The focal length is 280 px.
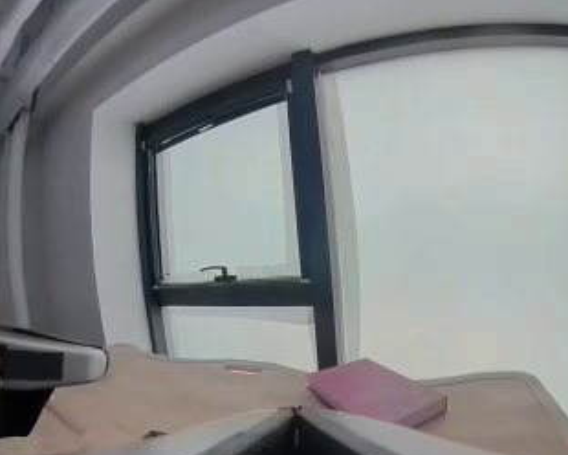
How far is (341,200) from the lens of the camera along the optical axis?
1000 millimetres

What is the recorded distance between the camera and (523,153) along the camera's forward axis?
758 millimetres

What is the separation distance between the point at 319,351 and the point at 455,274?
0.545 meters

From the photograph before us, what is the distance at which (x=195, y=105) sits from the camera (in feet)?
4.148

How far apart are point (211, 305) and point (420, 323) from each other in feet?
2.813

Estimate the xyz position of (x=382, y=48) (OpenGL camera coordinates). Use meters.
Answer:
(0.350, 0.671, -0.926)

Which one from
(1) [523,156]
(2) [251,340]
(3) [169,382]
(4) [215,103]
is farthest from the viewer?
(4) [215,103]

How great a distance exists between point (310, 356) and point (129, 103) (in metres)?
1.385

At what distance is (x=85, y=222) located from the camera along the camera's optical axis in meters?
1.132

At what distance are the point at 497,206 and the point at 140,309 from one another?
1.569 metres

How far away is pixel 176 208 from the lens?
53.08 inches

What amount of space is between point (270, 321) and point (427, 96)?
3.452 feet

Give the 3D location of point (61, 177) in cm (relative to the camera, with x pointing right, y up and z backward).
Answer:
(-118.7, 30.5, -128.0)

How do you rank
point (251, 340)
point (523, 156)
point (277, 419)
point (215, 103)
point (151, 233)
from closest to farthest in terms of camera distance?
point (277, 419) < point (523, 156) < point (251, 340) < point (215, 103) < point (151, 233)

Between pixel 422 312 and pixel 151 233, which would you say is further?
pixel 151 233

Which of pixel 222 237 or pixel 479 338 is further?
pixel 222 237

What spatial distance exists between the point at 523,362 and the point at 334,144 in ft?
3.432

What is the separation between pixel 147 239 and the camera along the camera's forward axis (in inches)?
52.19

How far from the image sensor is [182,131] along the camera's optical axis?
1.281 meters

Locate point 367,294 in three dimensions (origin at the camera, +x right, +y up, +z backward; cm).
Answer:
(30.3, -23.8, -95.2)

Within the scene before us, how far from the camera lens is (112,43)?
41.86 inches

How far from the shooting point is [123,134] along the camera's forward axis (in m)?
1.321
